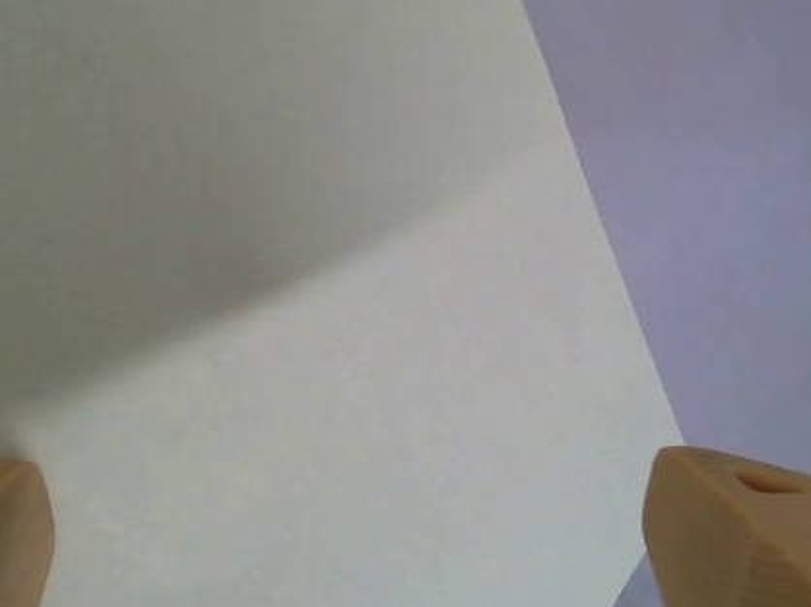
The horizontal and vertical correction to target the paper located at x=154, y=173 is 1.0 inches to the left and 1.3 inches up.
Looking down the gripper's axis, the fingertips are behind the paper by 0.9 inches.
